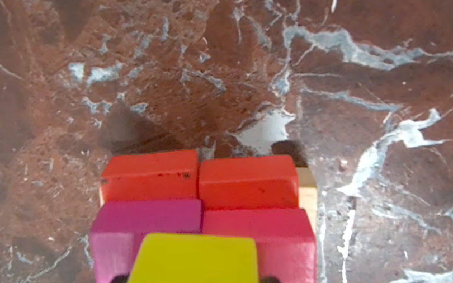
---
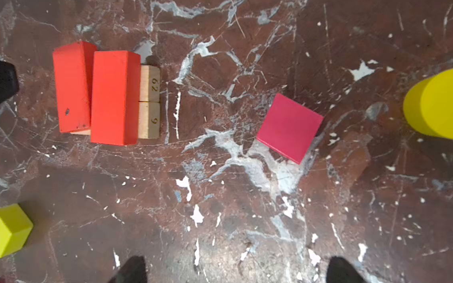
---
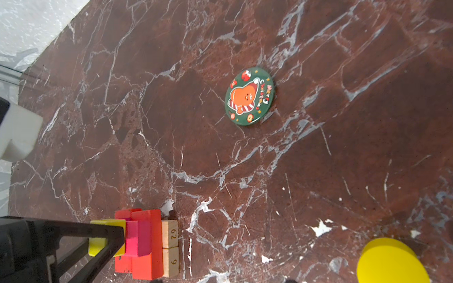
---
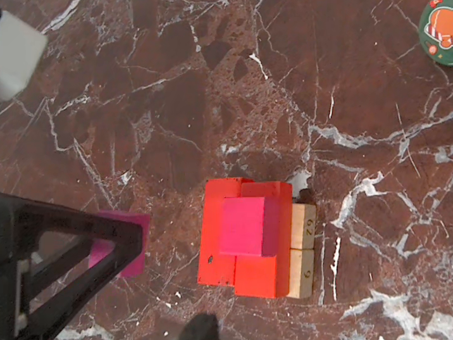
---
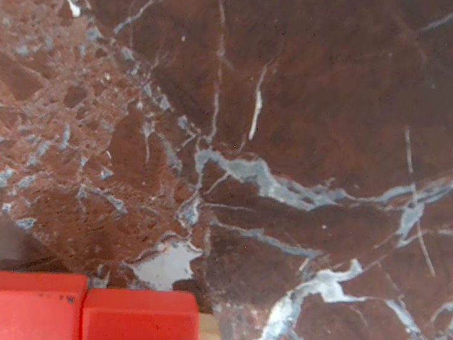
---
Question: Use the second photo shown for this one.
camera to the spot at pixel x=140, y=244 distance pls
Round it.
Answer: About 22cm from the camera.

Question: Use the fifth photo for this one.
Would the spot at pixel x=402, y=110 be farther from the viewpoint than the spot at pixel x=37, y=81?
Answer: Yep

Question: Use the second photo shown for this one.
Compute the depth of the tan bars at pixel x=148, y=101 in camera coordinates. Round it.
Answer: 19cm.

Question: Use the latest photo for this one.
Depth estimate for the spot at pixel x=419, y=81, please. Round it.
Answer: Looks like 14cm.

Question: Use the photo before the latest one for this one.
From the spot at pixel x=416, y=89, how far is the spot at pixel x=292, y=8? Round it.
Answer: Somewhere around 12cm.

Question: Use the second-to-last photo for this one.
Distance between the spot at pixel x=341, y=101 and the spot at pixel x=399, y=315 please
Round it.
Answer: ~12cm

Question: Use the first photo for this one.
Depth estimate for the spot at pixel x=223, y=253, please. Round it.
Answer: Maybe 10cm.

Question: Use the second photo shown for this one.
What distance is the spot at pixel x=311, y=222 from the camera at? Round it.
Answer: I'd estimate 17cm.

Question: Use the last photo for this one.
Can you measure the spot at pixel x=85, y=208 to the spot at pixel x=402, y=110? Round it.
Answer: Close to 10cm.

